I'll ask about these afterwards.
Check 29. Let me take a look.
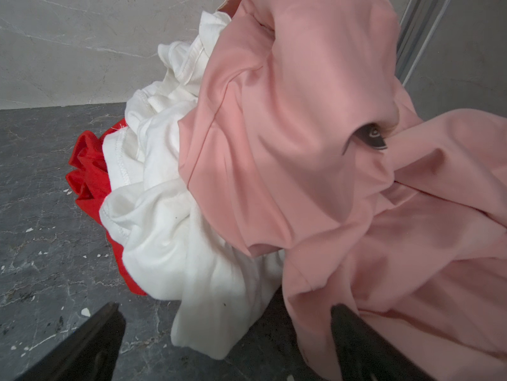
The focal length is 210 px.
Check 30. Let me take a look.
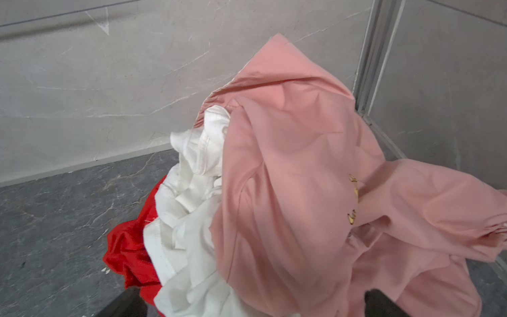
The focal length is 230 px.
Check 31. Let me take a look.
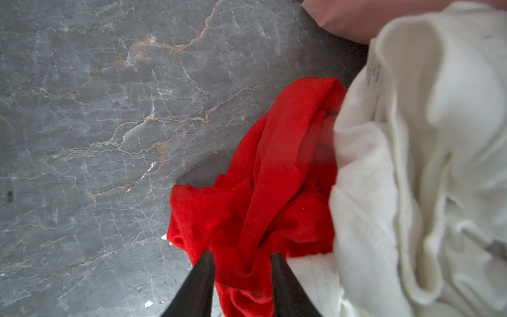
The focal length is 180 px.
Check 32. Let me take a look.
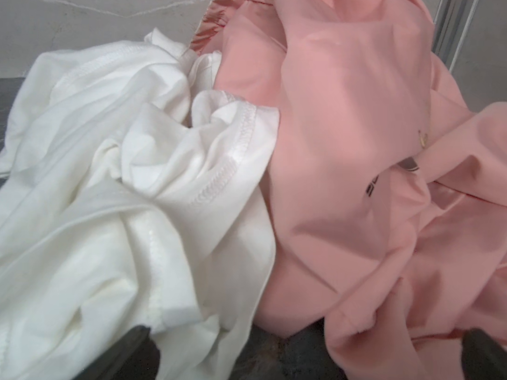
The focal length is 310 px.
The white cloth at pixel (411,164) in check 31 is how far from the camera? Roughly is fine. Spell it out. Nine centimetres.
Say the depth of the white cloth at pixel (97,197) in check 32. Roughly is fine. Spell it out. Fourteen centimetres.
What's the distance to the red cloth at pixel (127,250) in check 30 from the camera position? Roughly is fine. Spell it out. Twenty-six centimetres.
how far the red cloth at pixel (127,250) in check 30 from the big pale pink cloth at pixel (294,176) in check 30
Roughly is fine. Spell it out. Twenty-one centimetres.
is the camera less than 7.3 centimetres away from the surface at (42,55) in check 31 No.
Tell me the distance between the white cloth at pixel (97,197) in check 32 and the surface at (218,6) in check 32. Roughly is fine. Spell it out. Twenty-six centimetres.
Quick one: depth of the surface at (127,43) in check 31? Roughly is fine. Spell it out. Sixteen centimetres.
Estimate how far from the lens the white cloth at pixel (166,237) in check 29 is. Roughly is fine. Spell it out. Thirteen centimetres.
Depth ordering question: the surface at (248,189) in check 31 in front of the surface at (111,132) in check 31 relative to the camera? Yes.
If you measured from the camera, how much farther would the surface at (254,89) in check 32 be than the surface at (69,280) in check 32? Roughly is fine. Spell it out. Eight centimetres.
